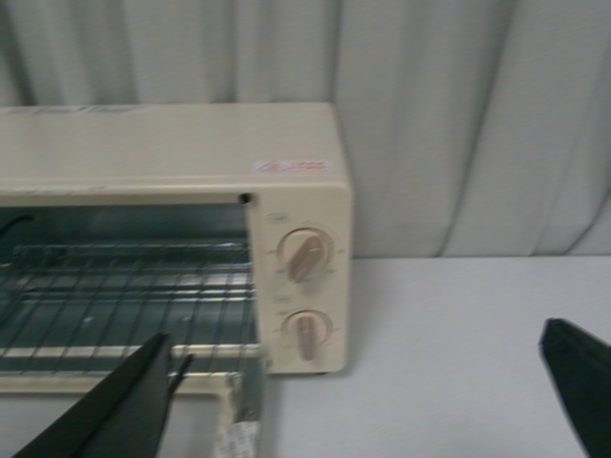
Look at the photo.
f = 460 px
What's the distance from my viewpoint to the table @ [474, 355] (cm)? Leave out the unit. 45.7
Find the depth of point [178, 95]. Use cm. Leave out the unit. 46.2
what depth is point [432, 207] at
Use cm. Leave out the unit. 55.0
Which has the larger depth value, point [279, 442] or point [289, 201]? point [279, 442]
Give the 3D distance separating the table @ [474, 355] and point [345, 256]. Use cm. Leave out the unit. 21.7
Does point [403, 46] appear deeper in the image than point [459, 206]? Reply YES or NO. NO
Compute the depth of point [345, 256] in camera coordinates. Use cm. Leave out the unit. 33.1
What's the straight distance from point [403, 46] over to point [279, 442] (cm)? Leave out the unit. 37.5
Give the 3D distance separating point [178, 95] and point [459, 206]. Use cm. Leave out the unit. 34.1
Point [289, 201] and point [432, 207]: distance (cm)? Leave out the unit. 29.3
